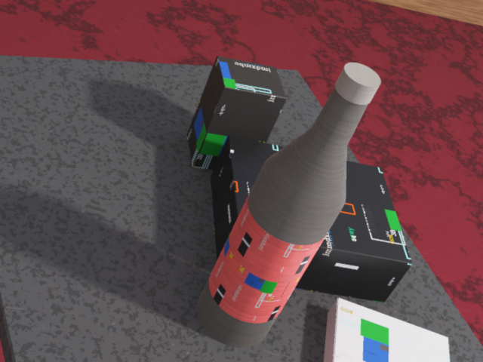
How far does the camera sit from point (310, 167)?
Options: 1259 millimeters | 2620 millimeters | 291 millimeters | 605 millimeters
605 millimeters

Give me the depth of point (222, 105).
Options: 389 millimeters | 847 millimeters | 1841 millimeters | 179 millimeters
847 millimeters

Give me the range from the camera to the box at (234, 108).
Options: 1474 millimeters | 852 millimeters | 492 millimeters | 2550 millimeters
852 millimeters

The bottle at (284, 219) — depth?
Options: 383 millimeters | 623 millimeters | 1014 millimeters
623 millimeters

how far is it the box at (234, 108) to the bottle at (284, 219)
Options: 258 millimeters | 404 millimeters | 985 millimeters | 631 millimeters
258 millimeters

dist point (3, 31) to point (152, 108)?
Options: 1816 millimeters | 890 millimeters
1816 millimeters

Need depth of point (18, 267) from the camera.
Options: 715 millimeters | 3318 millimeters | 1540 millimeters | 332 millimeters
715 millimeters

